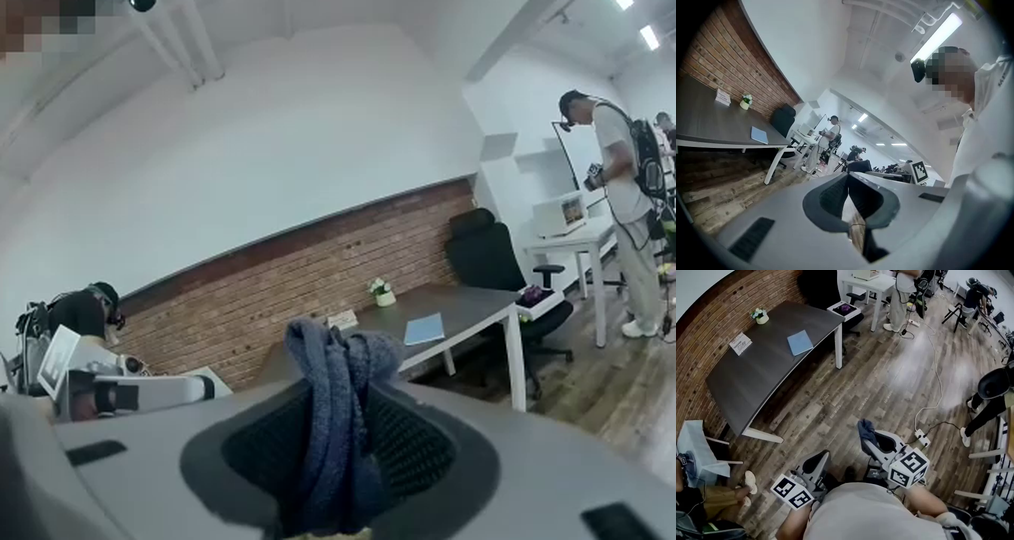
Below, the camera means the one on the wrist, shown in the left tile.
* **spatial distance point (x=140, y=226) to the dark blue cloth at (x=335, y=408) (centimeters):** 179
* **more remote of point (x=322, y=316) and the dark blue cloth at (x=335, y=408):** point (x=322, y=316)
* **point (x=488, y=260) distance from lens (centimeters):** 140
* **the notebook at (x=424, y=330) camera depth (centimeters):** 81
